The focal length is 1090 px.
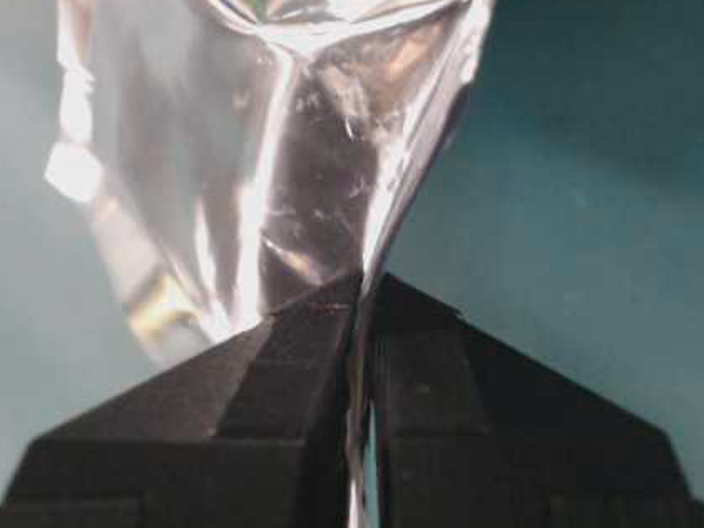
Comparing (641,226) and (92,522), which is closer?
(92,522)

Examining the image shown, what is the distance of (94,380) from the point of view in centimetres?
29.4

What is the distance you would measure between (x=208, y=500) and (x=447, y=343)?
4.2 cm

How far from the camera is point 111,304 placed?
282 millimetres

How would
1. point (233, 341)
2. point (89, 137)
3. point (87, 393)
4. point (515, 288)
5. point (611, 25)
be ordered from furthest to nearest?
point (87, 393) > point (89, 137) > point (515, 288) > point (611, 25) > point (233, 341)

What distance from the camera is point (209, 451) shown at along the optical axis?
0.287 ft

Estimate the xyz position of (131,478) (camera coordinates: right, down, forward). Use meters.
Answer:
(-0.017, 0.016, 0.083)

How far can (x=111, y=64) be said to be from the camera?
0.796 ft

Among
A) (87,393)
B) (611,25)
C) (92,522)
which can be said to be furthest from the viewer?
(87,393)

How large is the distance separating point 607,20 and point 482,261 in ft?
0.176

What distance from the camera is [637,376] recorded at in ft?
0.669

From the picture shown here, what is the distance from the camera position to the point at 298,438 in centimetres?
9.4

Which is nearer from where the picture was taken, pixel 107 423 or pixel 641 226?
pixel 107 423

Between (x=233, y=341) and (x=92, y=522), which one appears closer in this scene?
(x=92, y=522)

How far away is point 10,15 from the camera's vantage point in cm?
27.4

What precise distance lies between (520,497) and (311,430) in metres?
0.025

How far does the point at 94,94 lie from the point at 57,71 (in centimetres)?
2.5

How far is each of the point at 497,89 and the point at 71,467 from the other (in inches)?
5.44

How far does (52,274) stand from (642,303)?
16.2 centimetres

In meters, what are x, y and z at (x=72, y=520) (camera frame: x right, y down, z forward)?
(-0.020, 0.019, 0.080)

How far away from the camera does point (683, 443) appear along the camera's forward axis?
0.202 meters

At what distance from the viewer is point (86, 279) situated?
0.285 meters

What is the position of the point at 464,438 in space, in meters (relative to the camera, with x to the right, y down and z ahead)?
(0.009, 0.014, 0.089)
